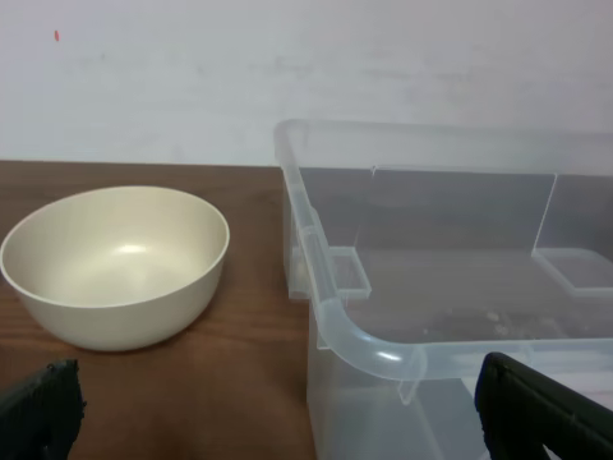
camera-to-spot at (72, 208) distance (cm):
33.3
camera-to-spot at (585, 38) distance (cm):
56.7
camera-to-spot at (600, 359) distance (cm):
16.8
